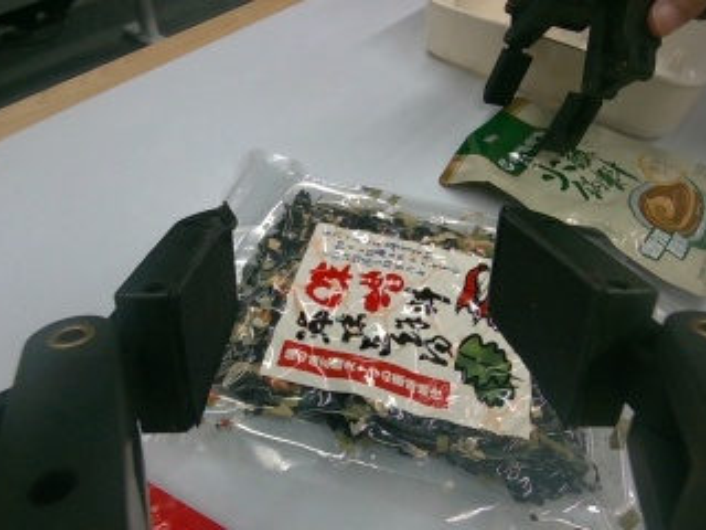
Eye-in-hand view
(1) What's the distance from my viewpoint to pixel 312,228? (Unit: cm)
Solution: Looks like 27.5 centimeters.
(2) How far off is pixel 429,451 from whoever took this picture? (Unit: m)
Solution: Its depth is about 0.195 meters.
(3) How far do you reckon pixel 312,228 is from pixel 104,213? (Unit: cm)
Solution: I get 13.4 centimeters.
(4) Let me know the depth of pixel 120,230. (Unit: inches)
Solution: 11.2 inches, roughly.
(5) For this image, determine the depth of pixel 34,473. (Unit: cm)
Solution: The camera is 5.0 centimeters from pixel 34,473.
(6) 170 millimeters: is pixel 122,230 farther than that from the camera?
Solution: yes
